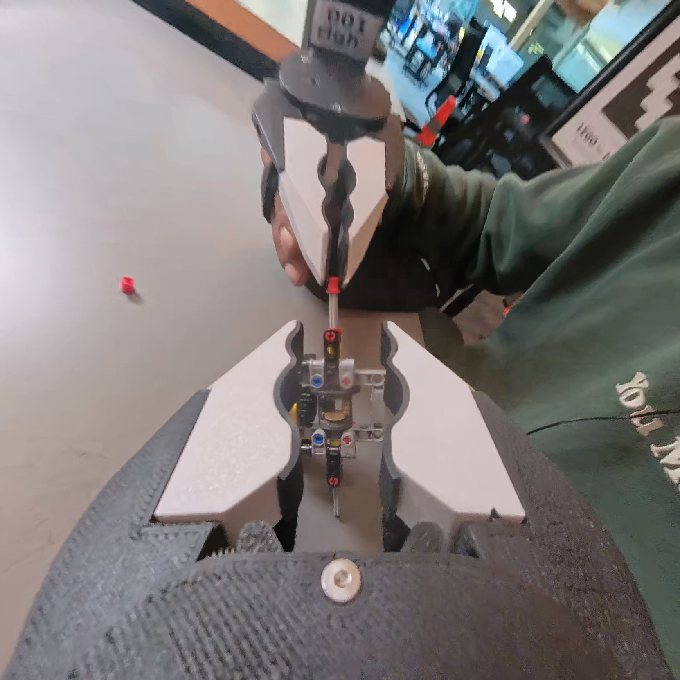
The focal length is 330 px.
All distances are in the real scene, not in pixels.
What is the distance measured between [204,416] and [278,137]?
0.565ft

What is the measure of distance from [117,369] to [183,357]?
0.035m

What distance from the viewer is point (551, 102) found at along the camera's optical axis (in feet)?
3.161

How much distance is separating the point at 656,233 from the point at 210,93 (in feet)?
1.559

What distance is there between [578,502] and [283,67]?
0.258 m

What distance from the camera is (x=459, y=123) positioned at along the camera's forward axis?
7.758ft

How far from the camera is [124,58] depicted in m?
0.362

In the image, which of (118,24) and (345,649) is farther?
(118,24)

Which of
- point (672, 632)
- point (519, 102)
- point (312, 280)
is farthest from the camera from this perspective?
point (519, 102)

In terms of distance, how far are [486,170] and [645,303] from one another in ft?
3.518

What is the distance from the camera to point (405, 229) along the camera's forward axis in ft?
1.256

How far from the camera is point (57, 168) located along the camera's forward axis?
0.239 m

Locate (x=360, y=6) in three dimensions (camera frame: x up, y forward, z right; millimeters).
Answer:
(186, 195, 12)

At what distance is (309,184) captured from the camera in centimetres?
18.6

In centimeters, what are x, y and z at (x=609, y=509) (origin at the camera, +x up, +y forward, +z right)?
(-9.1, 16.8, 14.3)

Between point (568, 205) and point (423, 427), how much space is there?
1.089ft

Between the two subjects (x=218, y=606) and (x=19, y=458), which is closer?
(x=218, y=606)

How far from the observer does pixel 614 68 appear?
54.3cm

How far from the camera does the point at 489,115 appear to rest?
105.8 cm

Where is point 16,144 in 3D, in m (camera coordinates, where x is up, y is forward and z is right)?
(0.131, 0.233, -0.219)

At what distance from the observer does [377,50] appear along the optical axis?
2.424 ft

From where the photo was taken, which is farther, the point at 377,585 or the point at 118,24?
the point at 118,24

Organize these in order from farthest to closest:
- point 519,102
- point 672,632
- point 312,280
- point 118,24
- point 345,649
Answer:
point 519,102, point 118,24, point 312,280, point 672,632, point 345,649
